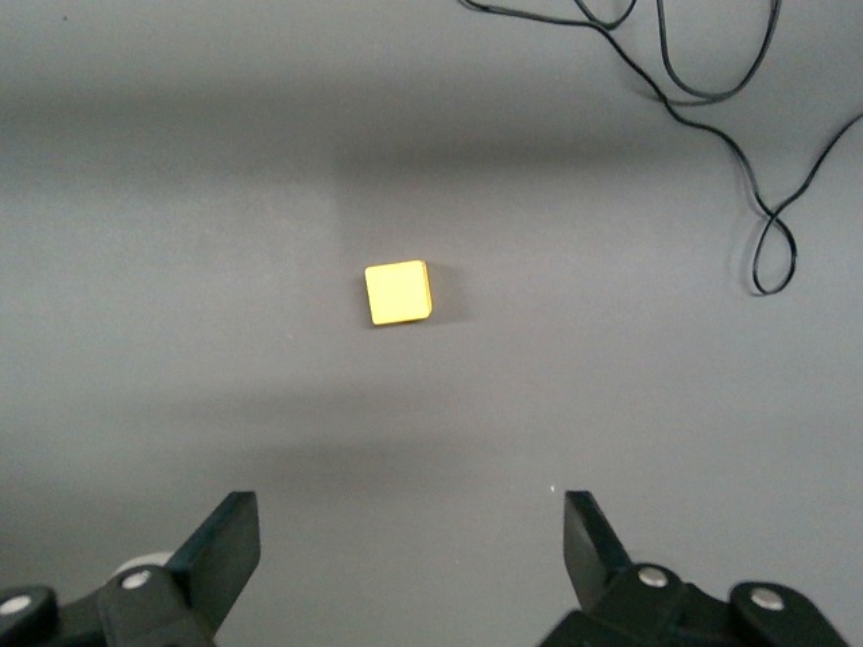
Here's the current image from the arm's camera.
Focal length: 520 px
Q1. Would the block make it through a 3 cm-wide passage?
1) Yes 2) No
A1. 2

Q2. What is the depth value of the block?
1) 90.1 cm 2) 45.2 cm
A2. 2

